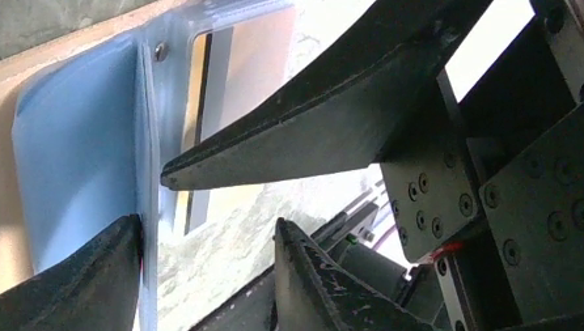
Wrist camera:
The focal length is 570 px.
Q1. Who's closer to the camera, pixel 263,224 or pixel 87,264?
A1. pixel 87,264

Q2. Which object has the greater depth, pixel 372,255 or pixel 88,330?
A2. pixel 372,255

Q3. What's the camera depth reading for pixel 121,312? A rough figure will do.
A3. ~11 cm

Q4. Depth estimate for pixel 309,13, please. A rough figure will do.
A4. ~27 cm

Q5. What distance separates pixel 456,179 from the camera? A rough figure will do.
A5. ~16 cm

